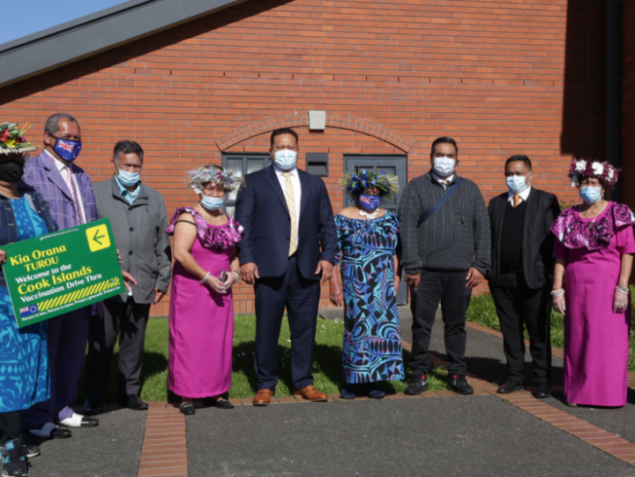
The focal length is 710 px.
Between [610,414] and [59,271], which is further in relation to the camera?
[610,414]

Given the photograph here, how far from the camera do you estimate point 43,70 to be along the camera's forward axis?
33.1 ft

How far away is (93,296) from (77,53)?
256 inches

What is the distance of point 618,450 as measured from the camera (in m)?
4.36

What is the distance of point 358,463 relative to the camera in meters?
4.20

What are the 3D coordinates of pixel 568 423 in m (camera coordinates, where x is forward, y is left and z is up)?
(5.01, -1.80, -1.32)

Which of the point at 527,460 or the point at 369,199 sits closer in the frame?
the point at 527,460

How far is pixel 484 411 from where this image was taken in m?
5.37

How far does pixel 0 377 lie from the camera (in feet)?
13.6

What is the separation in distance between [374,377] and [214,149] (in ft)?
19.1

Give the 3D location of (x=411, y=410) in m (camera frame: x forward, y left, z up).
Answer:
(5.43, -0.72, -1.32)

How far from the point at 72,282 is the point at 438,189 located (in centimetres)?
307

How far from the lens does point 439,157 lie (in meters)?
5.97

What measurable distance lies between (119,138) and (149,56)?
1.28 metres

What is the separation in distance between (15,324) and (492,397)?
369cm

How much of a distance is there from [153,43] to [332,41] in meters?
2.68

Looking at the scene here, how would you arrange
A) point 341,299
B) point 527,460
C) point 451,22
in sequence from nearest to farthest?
point 527,460
point 341,299
point 451,22

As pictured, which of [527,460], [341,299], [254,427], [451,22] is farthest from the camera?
[451,22]

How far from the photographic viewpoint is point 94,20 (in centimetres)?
1000

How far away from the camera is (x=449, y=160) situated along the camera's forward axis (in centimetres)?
597

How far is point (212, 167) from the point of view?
5.53 meters

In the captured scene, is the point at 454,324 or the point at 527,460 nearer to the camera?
the point at 527,460

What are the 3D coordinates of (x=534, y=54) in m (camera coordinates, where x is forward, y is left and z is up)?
(11.39, -3.52, 2.99)
